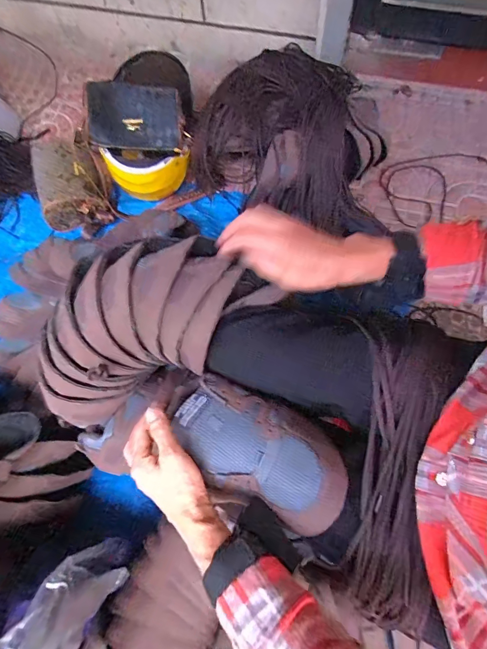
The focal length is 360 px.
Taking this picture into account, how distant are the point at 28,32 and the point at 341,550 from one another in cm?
157.4

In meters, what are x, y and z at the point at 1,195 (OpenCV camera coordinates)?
(-0.668, -0.362, 0.989)

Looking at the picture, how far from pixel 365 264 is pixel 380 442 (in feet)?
0.636

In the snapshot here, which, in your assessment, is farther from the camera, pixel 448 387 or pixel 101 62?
pixel 101 62

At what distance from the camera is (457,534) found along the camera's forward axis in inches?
12.50

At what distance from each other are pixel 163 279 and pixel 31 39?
123.8 cm

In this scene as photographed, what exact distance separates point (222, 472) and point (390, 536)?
0.177 m

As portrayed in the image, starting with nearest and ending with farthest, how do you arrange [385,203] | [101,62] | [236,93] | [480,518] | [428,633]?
[480,518] < [428,633] < [236,93] < [385,203] < [101,62]

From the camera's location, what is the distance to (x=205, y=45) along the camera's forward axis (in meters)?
1.060

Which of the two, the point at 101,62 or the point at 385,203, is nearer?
the point at 385,203

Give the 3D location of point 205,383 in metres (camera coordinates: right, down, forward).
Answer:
(-0.044, 0.068, 0.427)

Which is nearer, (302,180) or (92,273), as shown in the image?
(92,273)

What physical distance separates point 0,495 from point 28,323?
32.2 centimetres

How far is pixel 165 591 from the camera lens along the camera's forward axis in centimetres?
58.9

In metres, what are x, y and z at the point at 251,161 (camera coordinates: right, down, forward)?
(0.022, -0.430, 0.902)

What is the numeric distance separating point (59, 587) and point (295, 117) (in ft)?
3.185

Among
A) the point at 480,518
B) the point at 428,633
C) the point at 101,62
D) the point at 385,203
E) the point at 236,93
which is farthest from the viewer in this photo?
the point at 101,62

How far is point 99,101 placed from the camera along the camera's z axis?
0.766 m

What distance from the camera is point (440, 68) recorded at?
3.473 feet

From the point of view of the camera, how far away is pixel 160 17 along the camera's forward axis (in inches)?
39.91

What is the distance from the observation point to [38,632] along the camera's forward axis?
0.475m

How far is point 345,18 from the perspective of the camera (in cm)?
99.6

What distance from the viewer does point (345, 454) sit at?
39.6 centimetres
